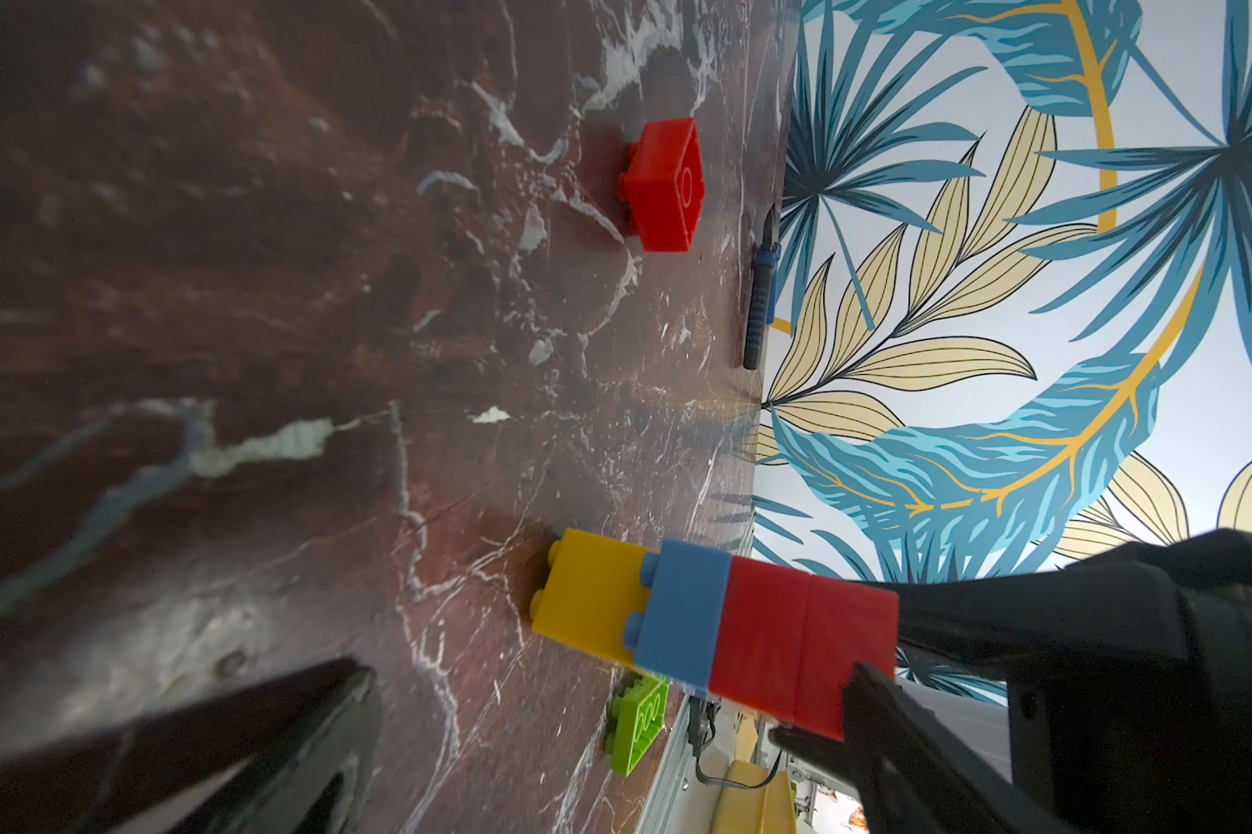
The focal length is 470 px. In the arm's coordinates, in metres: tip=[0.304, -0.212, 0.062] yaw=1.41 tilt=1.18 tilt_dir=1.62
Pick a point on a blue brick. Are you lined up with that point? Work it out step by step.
Blue brick: pixel (690, 572)
Spot straight below the gripper: (433, 621)
Offset right in the picture ≈ 0.034 m
Offset up in the picture ≈ 0.005 m
Picture right, in the arm's axes = (cos(yaw), sin(yaw)) = (cos(1.41), sin(1.41)) = (0.160, 0.987)
Picture up, in the arm's axes = (-sin(yaw), cos(yaw)) = (-0.987, 0.160)
Move = offset right × picture right + offset up × picture up = 0.034 × (0.160, 0.987) + 0.005 × (-0.987, 0.160) = (0.001, 0.034) m
Target = tip + move = (0.304, -0.212) + (0.001, 0.034) = (0.305, -0.178) m
Length of the move = √(0.001² + 0.034²) = 0.034 m
Lined up (within 0.02 m)? 0.034 ≥ 0.02, so no
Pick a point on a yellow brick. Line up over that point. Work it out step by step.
Yellow brick: pixel (592, 592)
Spot straight below the gripper: (433, 621)
Offset right in the picture ≈ 0.038 m
Offset up in the picture ≈ -0.011 m, after correcting for the viewing angle (in raw pixels, the point is above the landing spot)
Picture right, in the arm's axes = (cos(yaw), sin(yaw)) = (cos(1.41), sin(1.41)) = (0.160, 0.987)
Picture up, in the arm's axes = (-sin(yaw), cos(yaw)) = (-0.987, 0.160)
Move = offset right × picture right + offset up × picture up = 0.038 × (0.160, 0.987) + (-0.011) × (-0.987, 0.160) = (0.017, 0.036) m
Target = tip + move = (0.304, -0.212) + (0.017, 0.036) = (0.321, -0.176) m
Length of the move = √(0.017² + 0.036²) = 0.040 m
Lined up to begin with (within 0.02 m)? 0.040 ≥ 0.02, so no
